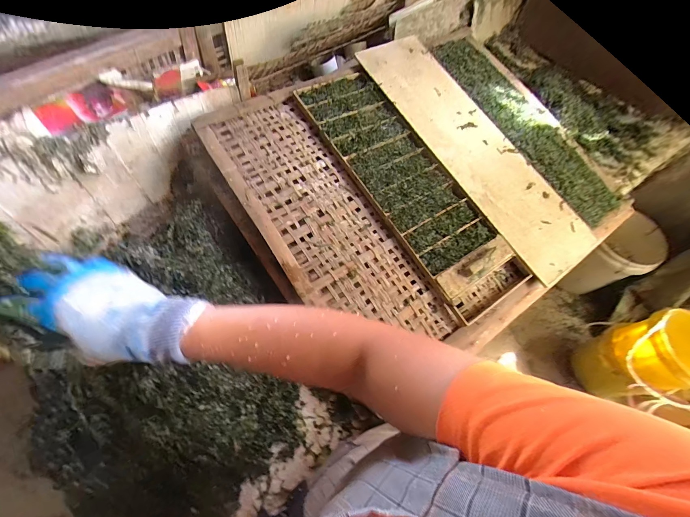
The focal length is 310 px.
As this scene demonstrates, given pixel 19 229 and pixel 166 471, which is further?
pixel 19 229

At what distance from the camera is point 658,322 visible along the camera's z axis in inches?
41.14

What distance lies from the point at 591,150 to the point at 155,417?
1338 mm

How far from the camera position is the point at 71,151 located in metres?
0.676

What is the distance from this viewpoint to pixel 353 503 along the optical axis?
0.225 m

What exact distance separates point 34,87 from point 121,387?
60.7cm

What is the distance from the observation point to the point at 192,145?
29.83 inches

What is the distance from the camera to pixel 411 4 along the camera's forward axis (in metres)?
0.914

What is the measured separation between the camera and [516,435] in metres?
0.178

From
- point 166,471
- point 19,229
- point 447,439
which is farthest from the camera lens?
point 19,229

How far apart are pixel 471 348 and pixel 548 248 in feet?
1.069

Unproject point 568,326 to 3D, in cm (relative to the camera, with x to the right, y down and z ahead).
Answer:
(110.8, 33.7, 154.1)

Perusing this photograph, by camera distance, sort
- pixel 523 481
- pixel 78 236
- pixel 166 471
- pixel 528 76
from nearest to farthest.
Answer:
pixel 523 481 → pixel 166 471 → pixel 78 236 → pixel 528 76

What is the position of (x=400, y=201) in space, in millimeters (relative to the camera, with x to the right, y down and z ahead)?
(132, -134, 737)

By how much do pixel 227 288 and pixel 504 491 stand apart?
0.585 metres

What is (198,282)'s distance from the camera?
63.0 centimetres

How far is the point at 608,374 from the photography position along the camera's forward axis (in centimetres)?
120.7

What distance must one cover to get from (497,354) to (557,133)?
98.9 centimetres

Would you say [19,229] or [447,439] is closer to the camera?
[447,439]

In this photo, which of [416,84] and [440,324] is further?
[416,84]

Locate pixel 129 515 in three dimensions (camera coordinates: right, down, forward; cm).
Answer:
(-34.6, 41.4, 49.9)

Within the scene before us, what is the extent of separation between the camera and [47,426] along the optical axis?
0.502m

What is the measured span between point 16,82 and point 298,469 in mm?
912
